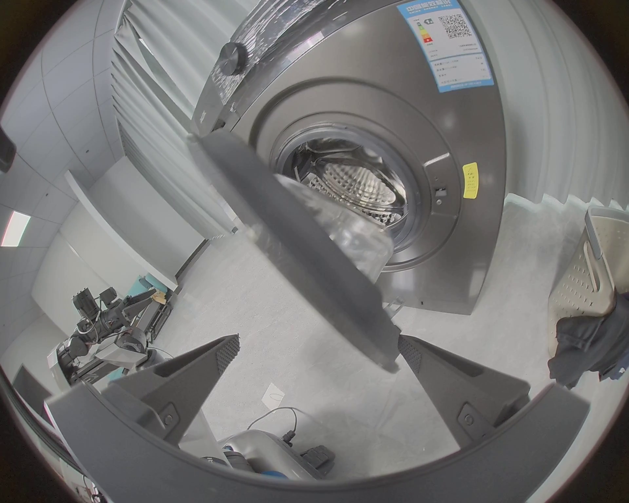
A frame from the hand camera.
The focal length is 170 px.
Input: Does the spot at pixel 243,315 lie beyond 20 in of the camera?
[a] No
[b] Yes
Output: [b] Yes
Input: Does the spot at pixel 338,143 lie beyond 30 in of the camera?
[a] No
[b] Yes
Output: [a] No
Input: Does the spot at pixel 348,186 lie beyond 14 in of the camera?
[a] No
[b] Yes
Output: [b] Yes
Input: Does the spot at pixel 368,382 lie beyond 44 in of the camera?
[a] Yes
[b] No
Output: [b] No
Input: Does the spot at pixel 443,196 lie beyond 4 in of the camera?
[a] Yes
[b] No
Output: [a] Yes
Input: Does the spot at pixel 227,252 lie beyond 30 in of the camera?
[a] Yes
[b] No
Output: [a] Yes
